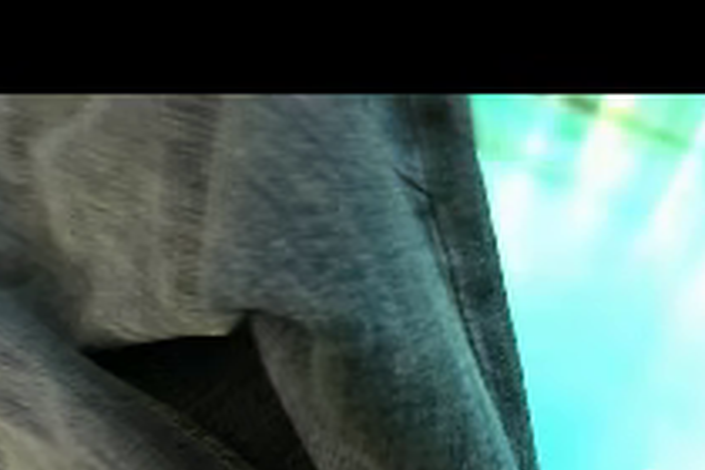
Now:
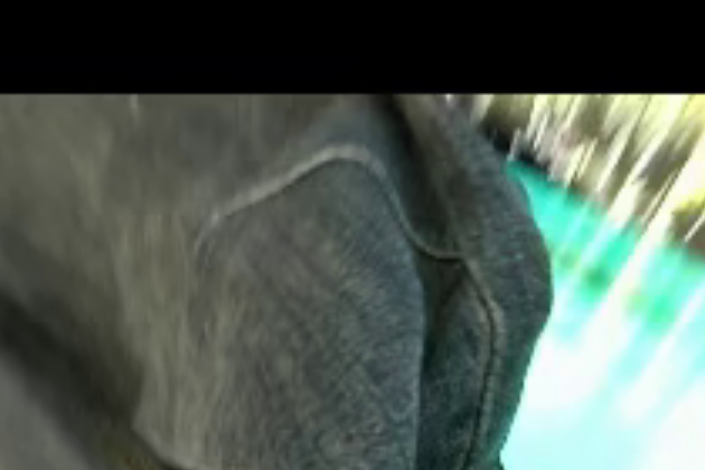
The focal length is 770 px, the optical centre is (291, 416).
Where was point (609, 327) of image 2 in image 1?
[617, 140]
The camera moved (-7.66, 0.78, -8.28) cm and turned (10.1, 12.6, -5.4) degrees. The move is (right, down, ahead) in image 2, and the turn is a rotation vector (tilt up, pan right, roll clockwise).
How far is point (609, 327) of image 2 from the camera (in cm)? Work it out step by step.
Same point in image 1: (617, 140)
Lens distortion: small
Corrected for the turn = (617, 140) rotated by (-10.1, -12.6, 5.4) degrees = (438, 319)
Parallax in x = 438 − 609 = -171 px
Pixels from centre = 438 − 291 = 147 px
Depth = (focal length × move right − pixels from centre × move ahead) ÷ parallax = (770 × (-7.66) − 147 × (-8.28)) ÷ (-171) = (-5898.2 − (-1217.16)) ÷ (-171) = -4681.04 ÷ (-171) = 27.4 cm
